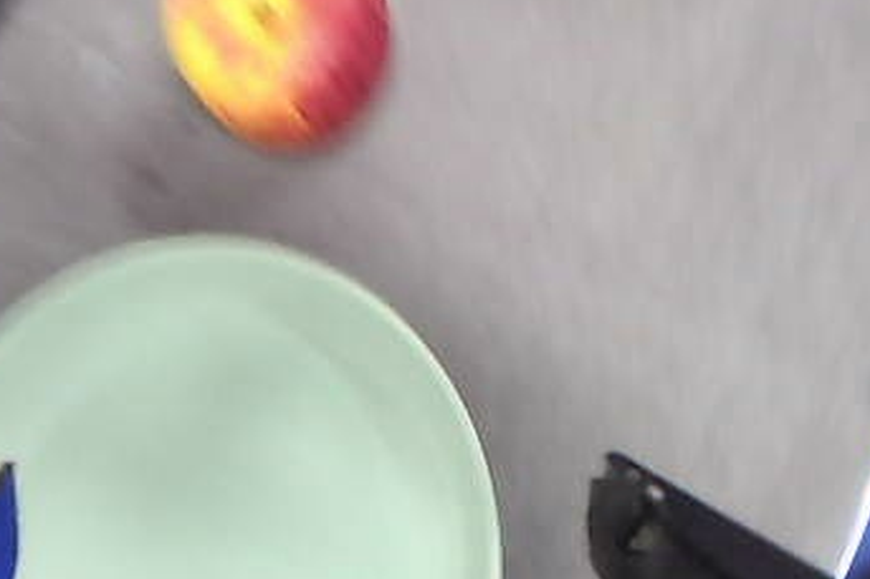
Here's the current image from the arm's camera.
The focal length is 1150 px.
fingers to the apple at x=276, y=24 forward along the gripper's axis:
249 millimeters
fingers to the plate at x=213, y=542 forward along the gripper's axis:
204 millimeters
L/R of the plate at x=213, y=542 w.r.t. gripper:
Left
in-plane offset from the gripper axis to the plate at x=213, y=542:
30 millimeters to the left; 144 millimeters down
